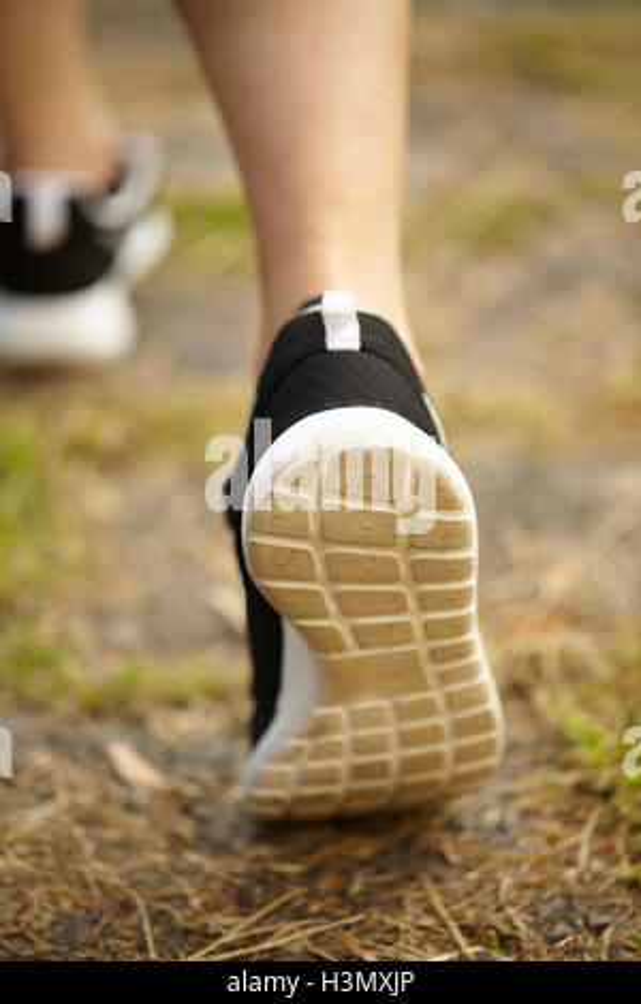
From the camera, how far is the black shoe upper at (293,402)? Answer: 60.9 cm from the camera.
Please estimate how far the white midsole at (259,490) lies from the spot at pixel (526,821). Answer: About 20.2 cm, straight-line.
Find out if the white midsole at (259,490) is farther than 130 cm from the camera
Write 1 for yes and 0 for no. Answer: 0
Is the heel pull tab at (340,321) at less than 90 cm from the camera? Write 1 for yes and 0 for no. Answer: 1
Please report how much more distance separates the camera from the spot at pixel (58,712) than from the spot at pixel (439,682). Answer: By about 13.9 cm.
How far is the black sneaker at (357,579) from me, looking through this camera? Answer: Close to 60.7 cm.
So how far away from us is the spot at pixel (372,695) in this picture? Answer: 64.3 cm from the camera.
